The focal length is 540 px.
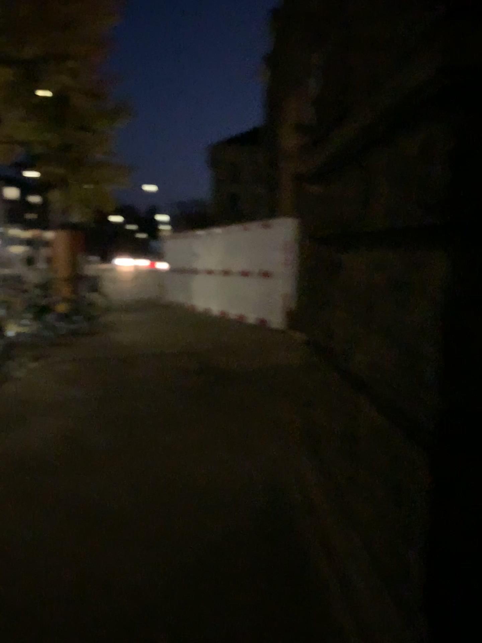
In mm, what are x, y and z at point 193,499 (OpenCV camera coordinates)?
(-259, 1029, 3012)

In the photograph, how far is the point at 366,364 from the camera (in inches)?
74.9

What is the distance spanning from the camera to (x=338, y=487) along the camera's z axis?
2332 millimetres

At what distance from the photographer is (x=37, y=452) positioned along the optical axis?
12.4 feet

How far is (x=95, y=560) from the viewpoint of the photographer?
7.87ft

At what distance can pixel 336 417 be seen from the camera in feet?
7.82

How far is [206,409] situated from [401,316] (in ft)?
11.5

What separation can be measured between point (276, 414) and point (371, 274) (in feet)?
9.90

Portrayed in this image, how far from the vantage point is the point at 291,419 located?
4527 millimetres

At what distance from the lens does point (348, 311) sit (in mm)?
2164

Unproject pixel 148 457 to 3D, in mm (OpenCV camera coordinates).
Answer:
(-620, 963, 3662)

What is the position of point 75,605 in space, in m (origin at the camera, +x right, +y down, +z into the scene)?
(-0.63, 1.12, 2.09)

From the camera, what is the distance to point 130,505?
294cm

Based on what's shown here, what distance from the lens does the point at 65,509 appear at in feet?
9.48
